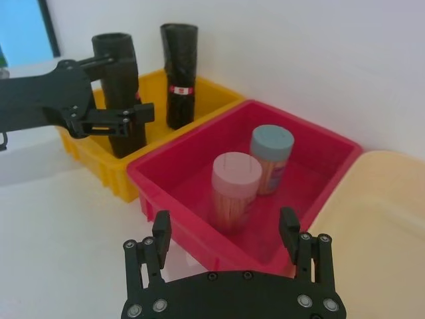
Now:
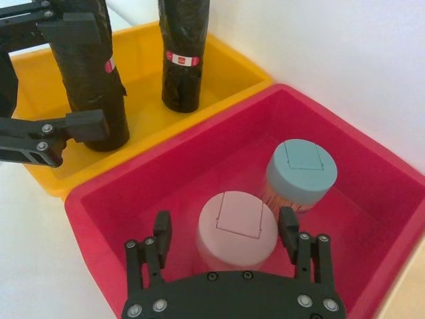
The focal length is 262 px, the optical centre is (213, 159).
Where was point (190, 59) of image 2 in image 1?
[187, 89]
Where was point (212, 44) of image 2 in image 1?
[200, 82]
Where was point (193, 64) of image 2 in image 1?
[189, 92]
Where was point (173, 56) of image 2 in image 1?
[175, 88]
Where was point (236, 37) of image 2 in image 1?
[215, 74]
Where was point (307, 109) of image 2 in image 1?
[271, 113]
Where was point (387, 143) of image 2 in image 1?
[325, 125]
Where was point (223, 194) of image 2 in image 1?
[226, 153]
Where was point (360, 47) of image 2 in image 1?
[295, 68]
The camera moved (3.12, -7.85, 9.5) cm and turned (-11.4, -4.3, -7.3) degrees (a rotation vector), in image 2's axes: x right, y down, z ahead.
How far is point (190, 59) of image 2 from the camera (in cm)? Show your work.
In image 1: (187, 89)
Lens distortion: small
With the camera's turn undone = (187, 89) rotated by (11.4, 4.3, 7.3) degrees = (219, 28)
Shift in y = 28 - 59 = -31 px
Pixels from centre = 28 - 159 = -131 px
Depth = (focal length * move down - pixels from centre * move ahead) / shift = (262 * (-7.85) - (-131) * 9.5) / (-31) = (-2056.7 - (-1244.5)) / (-31) = -812.2 / (-31) = 26.2 cm
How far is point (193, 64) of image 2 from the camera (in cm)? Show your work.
In image 1: (189, 92)
Lens distortion: small
With the camera's turn undone = (189, 92) rotated by (11.4, 4.3, 7.3) degrees = (220, 32)
Shift in y = 32 - 64 = -32 px
Pixels from centre = 32 - 159 = -127 px
Depth = (focal length * move down - pixels from centre * move ahead) / shift = (262 * (-7.85) - (-127) * 9.5) / (-32) = (-2056.7 - (-1206.5)) / (-32) = -850.2 / (-32) = 26.6 cm
